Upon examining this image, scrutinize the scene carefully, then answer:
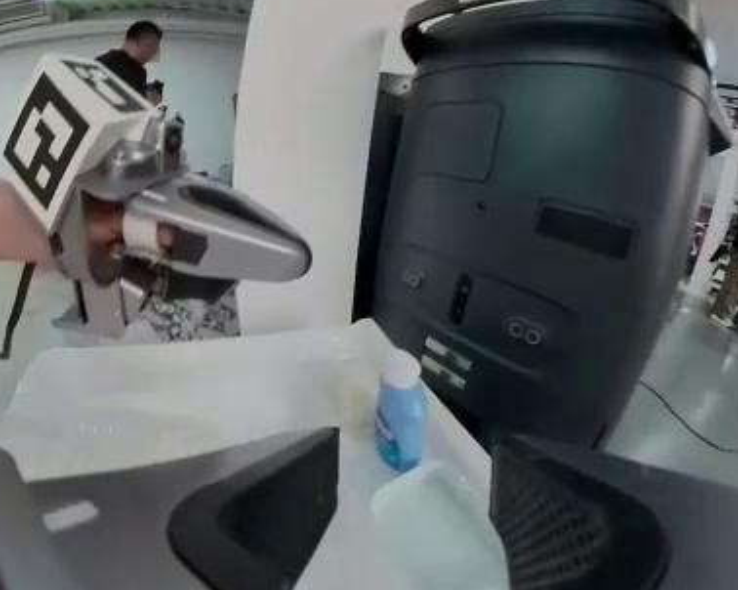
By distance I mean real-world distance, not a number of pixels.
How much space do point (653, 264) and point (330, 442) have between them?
40.0cm

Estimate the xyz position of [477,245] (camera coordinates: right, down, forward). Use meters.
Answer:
(0.162, -0.076, 0.419)

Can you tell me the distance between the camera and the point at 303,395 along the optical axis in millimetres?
328

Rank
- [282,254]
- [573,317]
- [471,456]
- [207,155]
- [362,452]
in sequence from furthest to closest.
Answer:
[207,155]
[573,317]
[362,452]
[471,456]
[282,254]

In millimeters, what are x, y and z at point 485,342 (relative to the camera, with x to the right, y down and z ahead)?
(181, 76, 435)

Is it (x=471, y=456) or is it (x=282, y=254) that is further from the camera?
(x=471, y=456)

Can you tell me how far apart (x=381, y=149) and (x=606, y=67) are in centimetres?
48.5

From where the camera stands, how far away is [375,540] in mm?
188

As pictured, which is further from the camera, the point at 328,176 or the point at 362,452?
the point at 328,176

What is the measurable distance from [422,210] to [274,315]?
356 mm

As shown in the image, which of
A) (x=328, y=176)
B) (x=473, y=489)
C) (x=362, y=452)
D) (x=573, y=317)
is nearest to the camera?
(x=473, y=489)

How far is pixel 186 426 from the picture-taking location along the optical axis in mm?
284

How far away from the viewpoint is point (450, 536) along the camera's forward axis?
18.5 cm

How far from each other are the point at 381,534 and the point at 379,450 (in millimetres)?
76

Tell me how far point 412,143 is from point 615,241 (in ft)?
1.243

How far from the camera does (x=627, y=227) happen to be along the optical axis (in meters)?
0.263

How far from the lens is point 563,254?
1.066 feet

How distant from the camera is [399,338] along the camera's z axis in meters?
0.591

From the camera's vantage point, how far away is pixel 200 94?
2.481 m

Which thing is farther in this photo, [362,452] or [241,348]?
[241,348]

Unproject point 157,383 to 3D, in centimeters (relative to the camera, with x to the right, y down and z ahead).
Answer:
(-24.7, 10.2, 30.5)

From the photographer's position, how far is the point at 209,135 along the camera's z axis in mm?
2689

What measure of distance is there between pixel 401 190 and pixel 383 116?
32.8 centimetres
